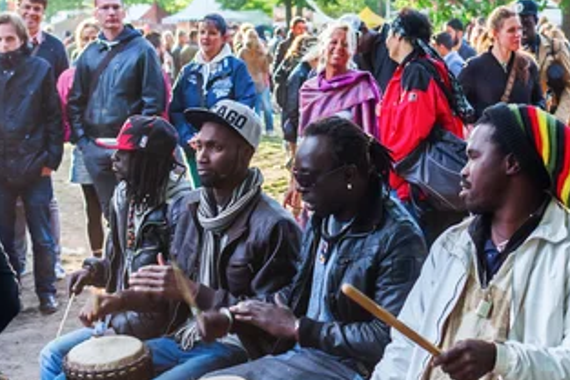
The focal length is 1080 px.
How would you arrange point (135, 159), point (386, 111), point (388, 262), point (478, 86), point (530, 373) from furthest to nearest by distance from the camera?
1. point (478, 86)
2. point (386, 111)
3. point (135, 159)
4. point (388, 262)
5. point (530, 373)

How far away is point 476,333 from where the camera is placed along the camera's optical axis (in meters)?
3.21

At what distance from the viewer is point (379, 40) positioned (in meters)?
8.26

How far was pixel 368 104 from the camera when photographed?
7.18m

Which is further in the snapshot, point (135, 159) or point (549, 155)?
point (135, 159)

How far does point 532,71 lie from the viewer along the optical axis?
7790 mm

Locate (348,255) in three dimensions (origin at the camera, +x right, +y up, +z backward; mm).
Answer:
(231, -237, -3904)

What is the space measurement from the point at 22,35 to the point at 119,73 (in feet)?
2.31

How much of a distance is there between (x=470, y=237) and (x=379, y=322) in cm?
62

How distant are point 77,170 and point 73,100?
675 millimetres

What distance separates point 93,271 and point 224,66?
3908 mm

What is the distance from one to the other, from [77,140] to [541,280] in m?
5.49

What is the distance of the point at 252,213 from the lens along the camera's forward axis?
14.5 ft

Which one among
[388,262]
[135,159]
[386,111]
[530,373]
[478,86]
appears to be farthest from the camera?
[478,86]

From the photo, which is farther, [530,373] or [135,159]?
[135,159]

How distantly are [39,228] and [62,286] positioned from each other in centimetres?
86

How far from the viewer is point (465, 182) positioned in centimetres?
329

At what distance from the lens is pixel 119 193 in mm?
5028

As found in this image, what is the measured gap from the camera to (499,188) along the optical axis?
3.24 meters

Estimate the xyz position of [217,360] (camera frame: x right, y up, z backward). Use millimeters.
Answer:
(-268, -680, -4286)

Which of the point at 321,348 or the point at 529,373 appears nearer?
the point at 529,373

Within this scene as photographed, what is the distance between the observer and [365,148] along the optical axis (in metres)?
3.97

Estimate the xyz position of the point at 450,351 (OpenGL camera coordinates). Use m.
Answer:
(0.44, -0.43, -2.85)
